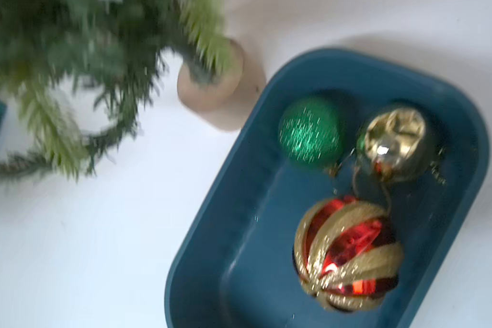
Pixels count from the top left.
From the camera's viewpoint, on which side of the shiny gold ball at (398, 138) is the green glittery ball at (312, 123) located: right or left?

left

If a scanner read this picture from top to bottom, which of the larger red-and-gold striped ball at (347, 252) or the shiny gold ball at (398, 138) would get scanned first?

the shiny gold ball

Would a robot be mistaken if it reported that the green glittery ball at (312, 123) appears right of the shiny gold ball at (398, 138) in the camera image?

yes

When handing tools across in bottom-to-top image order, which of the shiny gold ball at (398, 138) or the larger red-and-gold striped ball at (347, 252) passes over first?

the larger red-and-gold striped ball

